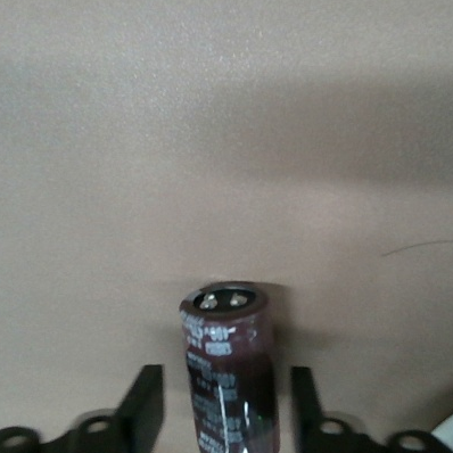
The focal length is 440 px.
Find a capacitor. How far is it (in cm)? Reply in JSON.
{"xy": [229, 380], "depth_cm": 14.0}
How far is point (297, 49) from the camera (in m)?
0.136
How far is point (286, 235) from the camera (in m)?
0.154
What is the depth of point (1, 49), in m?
0.153
